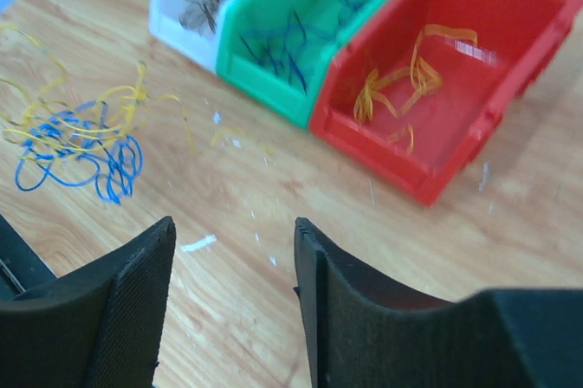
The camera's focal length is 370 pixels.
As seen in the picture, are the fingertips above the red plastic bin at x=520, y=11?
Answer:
no
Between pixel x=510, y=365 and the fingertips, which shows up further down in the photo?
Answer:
pixel x=510, y=365
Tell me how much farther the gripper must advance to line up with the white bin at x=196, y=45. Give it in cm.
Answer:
28.0 cm
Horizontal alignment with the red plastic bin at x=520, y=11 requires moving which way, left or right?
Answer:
right
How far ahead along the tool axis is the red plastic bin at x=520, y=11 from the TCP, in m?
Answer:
0.207 m
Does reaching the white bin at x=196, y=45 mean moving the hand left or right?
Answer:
left
